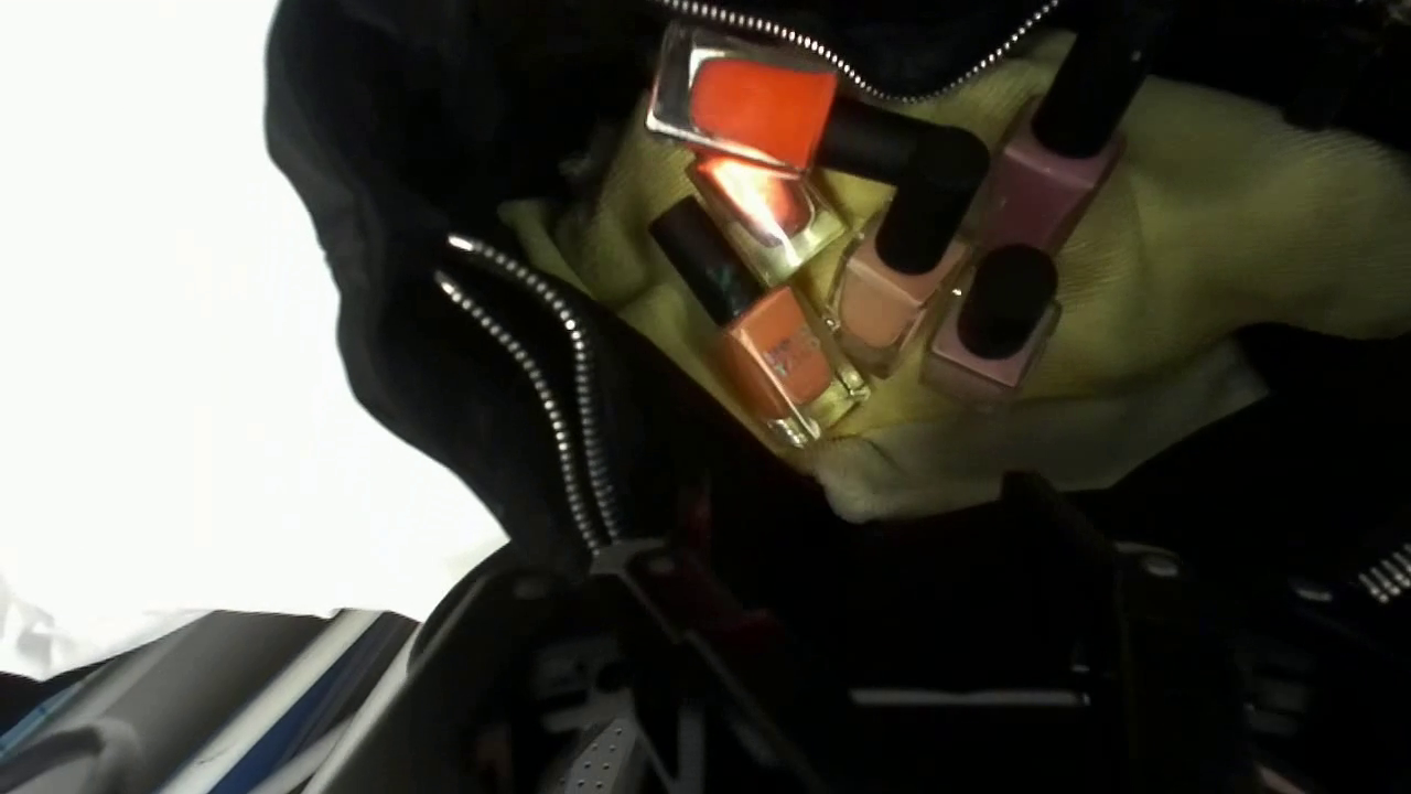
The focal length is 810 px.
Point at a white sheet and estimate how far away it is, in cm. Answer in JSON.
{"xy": [213, 489], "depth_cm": 42.7}
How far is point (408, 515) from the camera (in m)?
0.39
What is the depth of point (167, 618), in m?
0.53
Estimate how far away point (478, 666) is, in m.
0.10
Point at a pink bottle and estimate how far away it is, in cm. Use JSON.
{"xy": [1061, 152], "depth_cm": 19.0}
